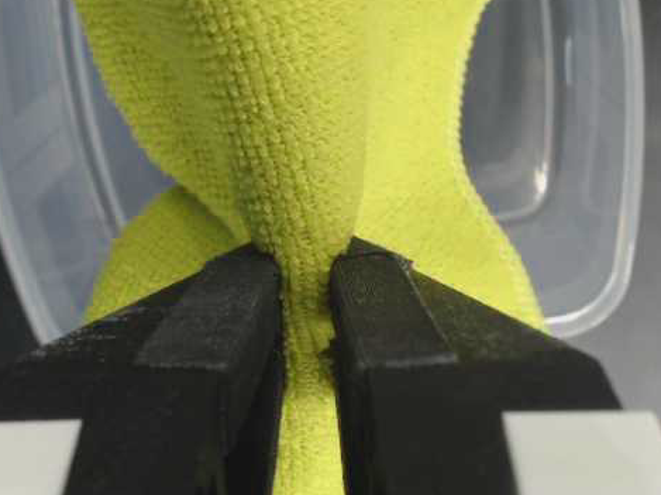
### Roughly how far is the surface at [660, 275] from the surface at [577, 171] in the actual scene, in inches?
around 2.6 inches

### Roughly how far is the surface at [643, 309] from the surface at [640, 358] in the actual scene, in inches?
around 0.9 inches

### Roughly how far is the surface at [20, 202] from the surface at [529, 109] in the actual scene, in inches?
around 7.2 inches

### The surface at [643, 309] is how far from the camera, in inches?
around 14.1 inches

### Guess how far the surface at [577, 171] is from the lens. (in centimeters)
around 31.9 centimeters

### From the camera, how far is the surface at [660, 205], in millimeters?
around 343 millimeters

